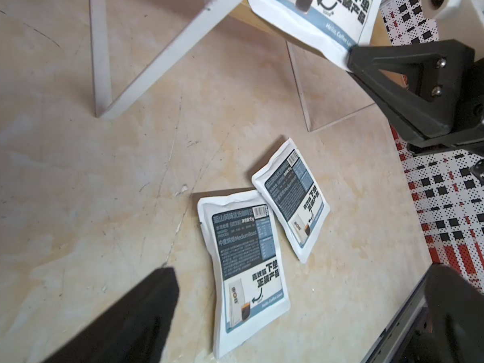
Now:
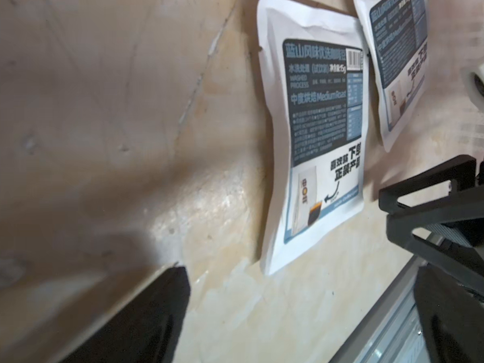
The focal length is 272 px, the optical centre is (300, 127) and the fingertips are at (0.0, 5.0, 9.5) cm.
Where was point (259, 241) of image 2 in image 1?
[211, 336]
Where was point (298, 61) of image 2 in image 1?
[221, 223]
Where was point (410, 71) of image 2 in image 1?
[306, 205]
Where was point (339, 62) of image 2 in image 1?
[248, 216]
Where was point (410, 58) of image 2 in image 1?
[303, 198]
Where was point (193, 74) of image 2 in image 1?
[169, 243]
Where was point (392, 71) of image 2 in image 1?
[290, 210]
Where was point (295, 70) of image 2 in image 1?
[220, 228]
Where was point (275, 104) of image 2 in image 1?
[211, 248]
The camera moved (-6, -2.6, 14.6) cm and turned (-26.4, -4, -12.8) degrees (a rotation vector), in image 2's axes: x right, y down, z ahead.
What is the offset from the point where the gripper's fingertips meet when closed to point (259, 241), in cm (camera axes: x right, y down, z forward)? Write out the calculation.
In image 1: (211, 336)
Lens distortion: small, but non-square pixels can throw off triangulation
Depth ≈ 13.8 cm
Right of the camera ≈ -2.1 cm
Down from the camera ≈ 5.4 cm
Offset = (right, down, depth) − fingertips = (-2.1, 5.4, 13.8) − (0.0, 5.0, 9.5) = (-2.1, 0.4, 4.3) cm
If I closed now, would that point be between the fingertips? no
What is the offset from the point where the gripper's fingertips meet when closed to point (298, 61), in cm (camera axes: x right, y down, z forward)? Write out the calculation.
In image 1: (221, 223)
Lens distortion: small
Corrected for the turn = (221, 223) rotated by (26.4, 4, 12.8) degrees = (239, 78)
Disparity in x = 239 − 298 = -59 px
Pixels from centre = 239 − 300 = -61 px
Depth = (focal length × move right − pixels from centre × move ahead) / disparity = (272 × (-6) − (-61) × 14.6) / (-59) = (-1632 − (-890.6)) / (-59) = -741.4 / (-59) = 12.6 cm
Right of the camera ≈ -0.1 cm
Down from the camera ≈ -2.8 cm
Offset = (right, down, depth) − fingertips = (-0.1, -2.8, 12.6) − (0.0, 5.0, 9.5) = (-0.1, -7.8, 3.1) cm
If I closed now, would that point be between the fingertips? no
